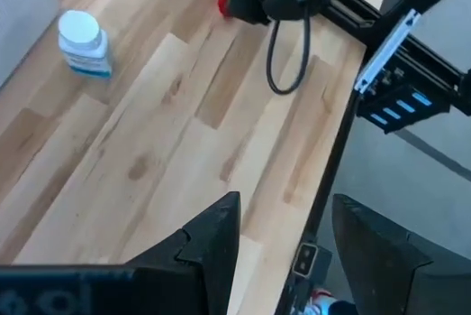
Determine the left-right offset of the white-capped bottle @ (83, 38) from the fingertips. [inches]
Close to 8.2 inches to the left.
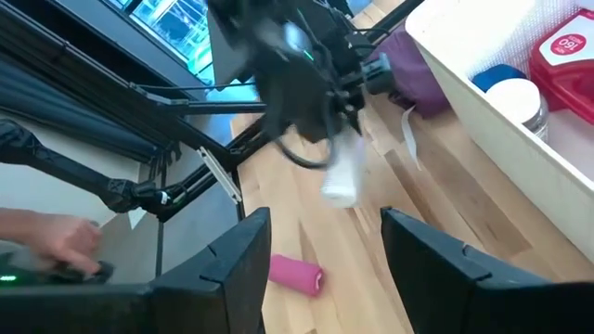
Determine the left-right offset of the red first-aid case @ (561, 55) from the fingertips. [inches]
Close to 11.3 inches to the right.
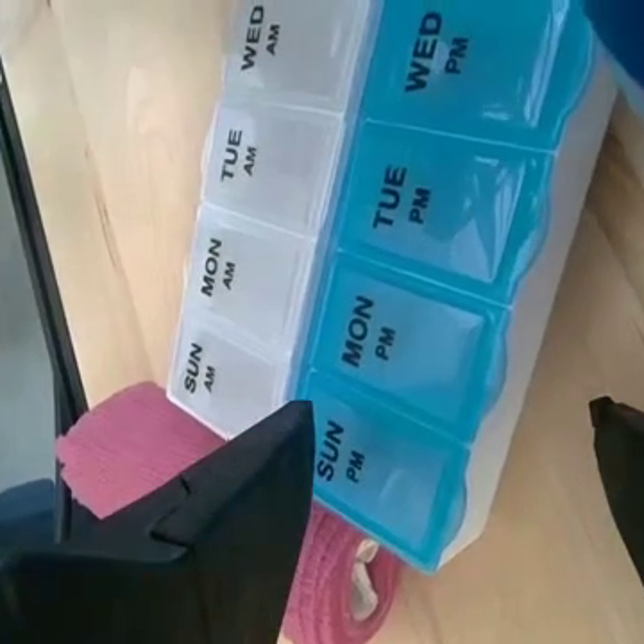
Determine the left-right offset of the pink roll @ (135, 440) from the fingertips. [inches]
Close to 3.6 inches to the left.
